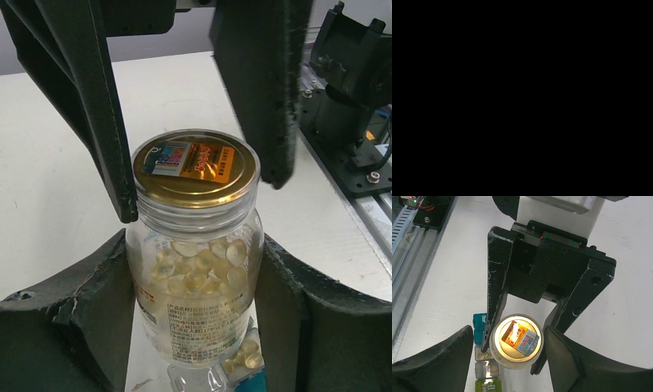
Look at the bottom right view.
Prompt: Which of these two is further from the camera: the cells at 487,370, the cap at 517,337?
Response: the cells

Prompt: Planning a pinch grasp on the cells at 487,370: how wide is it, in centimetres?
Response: 3.8 centimetres

